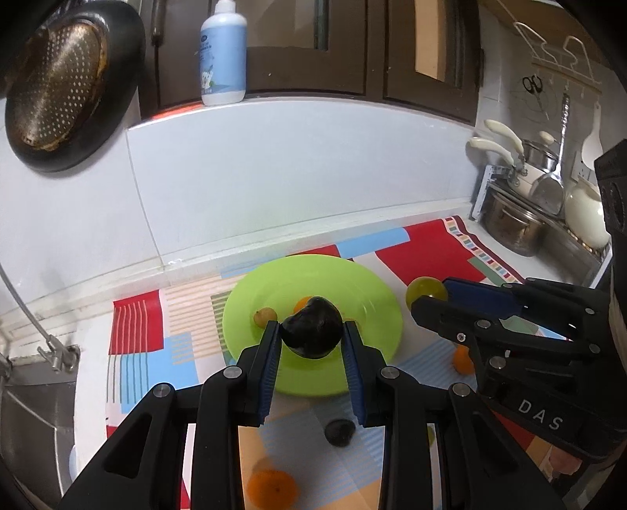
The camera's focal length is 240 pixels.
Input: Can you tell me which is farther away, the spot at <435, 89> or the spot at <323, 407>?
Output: the spot at <435, 89>
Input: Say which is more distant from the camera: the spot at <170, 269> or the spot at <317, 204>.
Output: the spot at <317, 204>
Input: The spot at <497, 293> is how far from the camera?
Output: 4.3 in
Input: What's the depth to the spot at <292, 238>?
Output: 14.6 in
